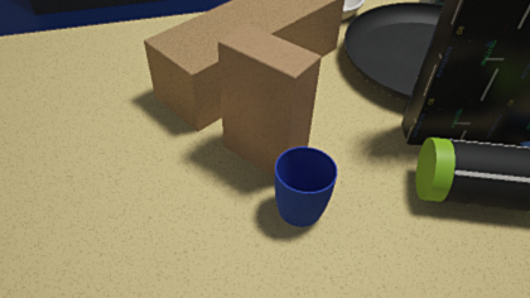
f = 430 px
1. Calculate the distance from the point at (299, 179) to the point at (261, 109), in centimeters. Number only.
7.7
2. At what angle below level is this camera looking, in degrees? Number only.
46
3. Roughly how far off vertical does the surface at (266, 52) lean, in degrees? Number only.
90
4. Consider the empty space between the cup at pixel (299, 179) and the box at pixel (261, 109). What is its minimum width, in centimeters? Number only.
0.7
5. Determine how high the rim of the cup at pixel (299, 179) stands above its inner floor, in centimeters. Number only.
5.1
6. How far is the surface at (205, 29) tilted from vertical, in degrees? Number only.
90
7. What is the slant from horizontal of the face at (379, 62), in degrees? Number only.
0
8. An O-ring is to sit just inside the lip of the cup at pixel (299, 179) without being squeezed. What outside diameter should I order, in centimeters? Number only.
4.9
